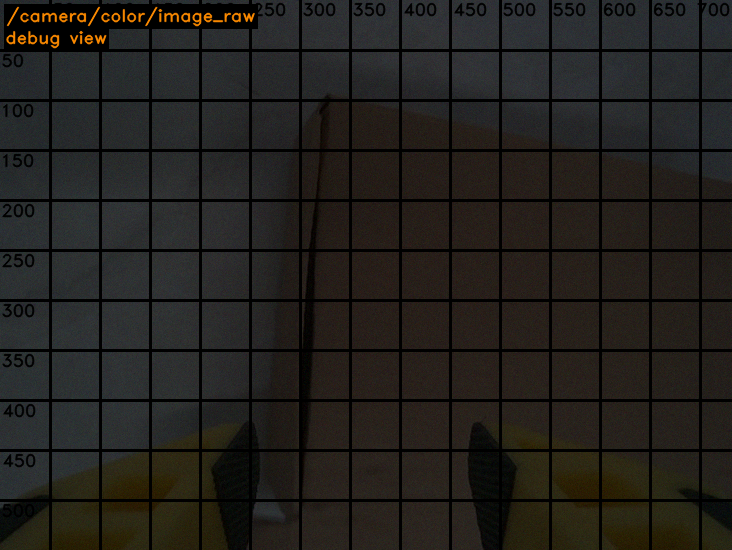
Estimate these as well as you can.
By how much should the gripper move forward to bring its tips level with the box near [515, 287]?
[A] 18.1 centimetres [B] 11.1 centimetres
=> [B]
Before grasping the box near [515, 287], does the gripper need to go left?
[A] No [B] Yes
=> [A]
